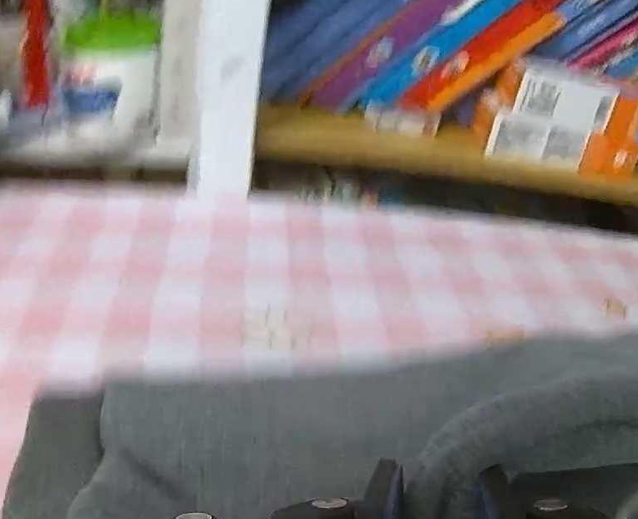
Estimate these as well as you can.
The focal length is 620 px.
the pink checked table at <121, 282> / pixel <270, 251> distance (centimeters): 9.9
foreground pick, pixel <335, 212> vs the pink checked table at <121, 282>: pink checked table at <121, 282>
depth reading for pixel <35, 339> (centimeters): 31.0
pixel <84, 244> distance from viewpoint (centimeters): 38.8
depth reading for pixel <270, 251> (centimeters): 40.4
